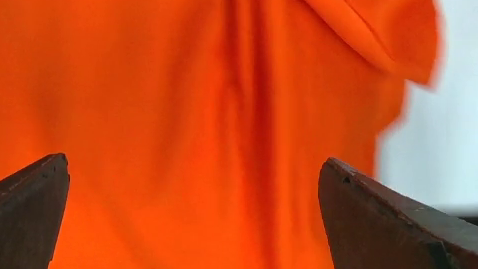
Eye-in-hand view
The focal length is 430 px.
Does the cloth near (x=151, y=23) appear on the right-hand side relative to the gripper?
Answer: nope
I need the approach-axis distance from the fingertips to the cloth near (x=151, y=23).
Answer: approximately 5.1 inches
